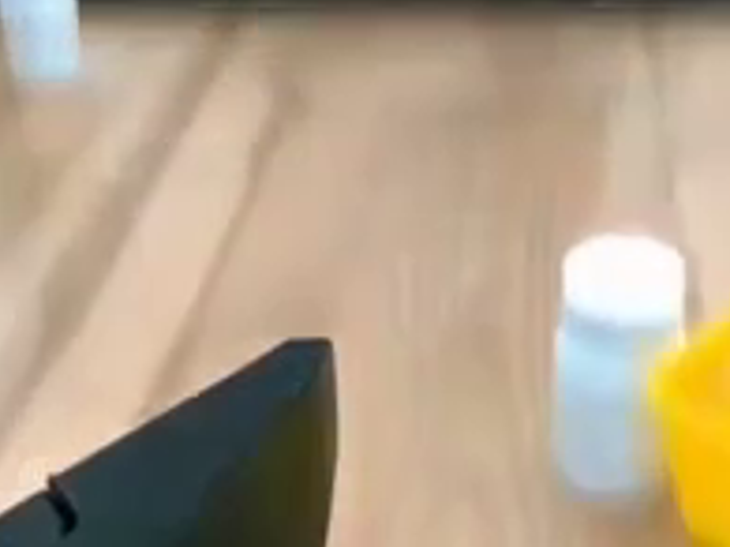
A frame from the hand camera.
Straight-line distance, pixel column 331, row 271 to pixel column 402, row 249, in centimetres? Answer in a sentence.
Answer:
Measured point to point, pixel column 331, row 271 and pixel column 402, row 249 are 3.2 centimetres apart.
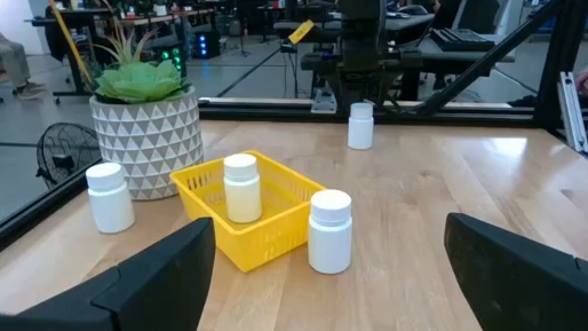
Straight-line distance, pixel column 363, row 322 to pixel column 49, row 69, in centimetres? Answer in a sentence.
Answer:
Measured point to point, pixel column 363, row 322 and pixel column 49, row 69 are 526.1 centimetres apart.
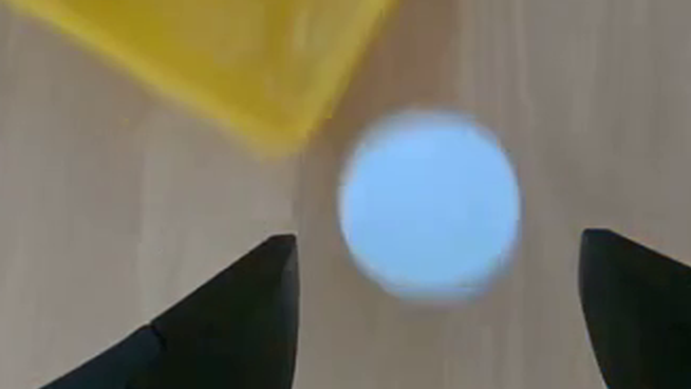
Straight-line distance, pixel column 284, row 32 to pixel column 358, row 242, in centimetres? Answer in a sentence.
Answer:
Measured point to point, pixel column 284, row 32 and pixel column 358, row 242 are 9.8 centimetres apart.
